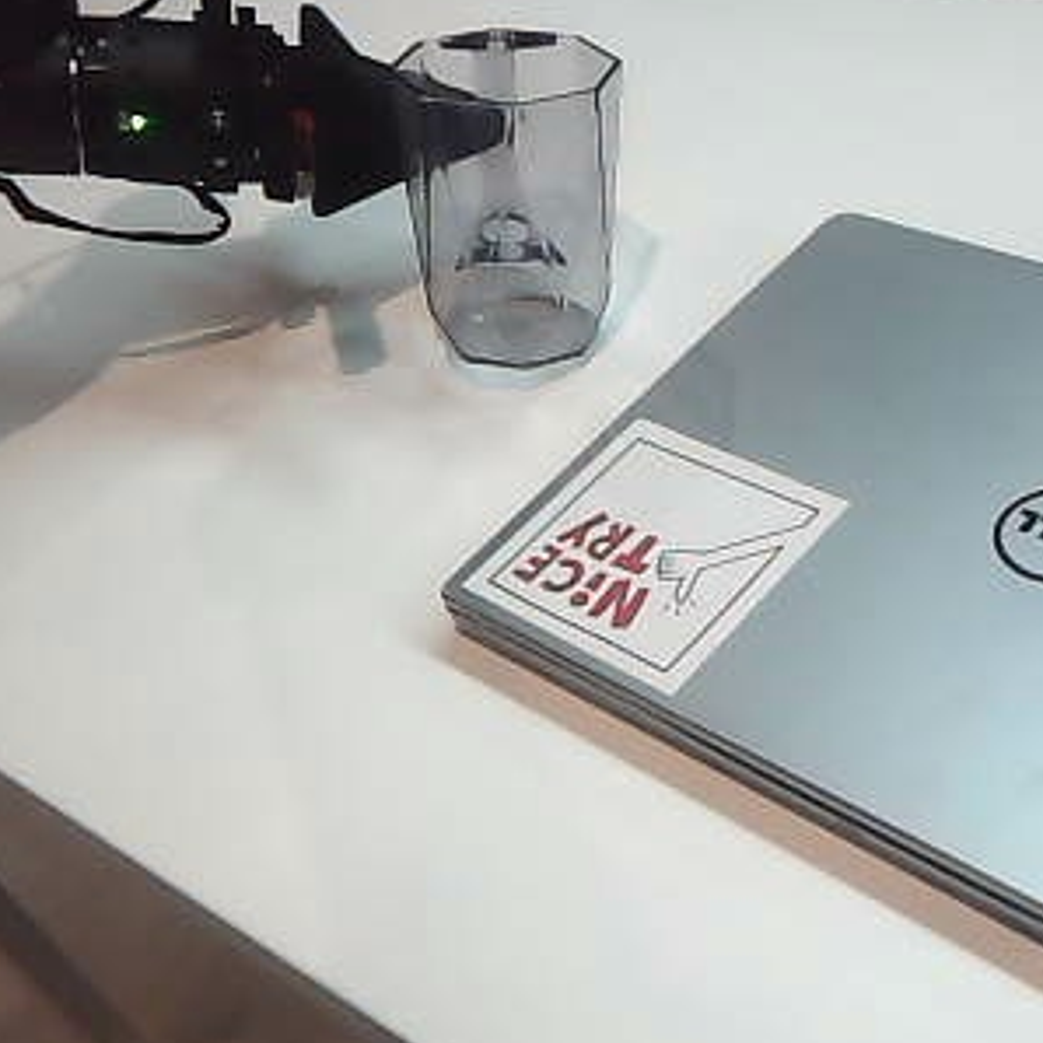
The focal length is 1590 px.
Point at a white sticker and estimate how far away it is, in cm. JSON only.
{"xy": [670, 540], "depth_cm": 50.6}
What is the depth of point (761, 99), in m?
0.715
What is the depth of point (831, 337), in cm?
55.8
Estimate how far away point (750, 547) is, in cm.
49.7
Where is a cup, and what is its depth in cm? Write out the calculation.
Location: (505, 110)
Endpoints: (507, 29), (507, 365)
Size in the image = 365 − 29 = 336 px
Real size ≈ 11.8 cm
Depth = focal length × real size / size in the image = 1590 × 11.8 / 336 = 55.8 cm
